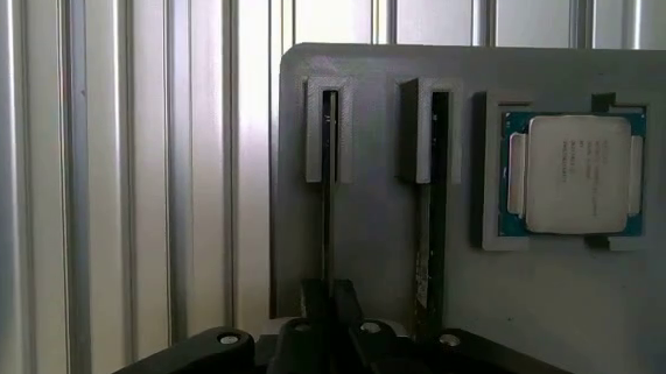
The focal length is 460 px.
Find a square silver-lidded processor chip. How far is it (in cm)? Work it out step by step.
Pixel: (579, 153)
Endpoints: (577, 115), (577, 233)
Apparent size = 233 - 115 = 118 px
Actual size ≈ 4.1 cm
Depth = focal length × actual size / apparent size = 460 × 4.1 / 118 = 16.0 cm
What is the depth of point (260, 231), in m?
0.175
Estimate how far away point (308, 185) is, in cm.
17.1
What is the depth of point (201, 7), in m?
0.172
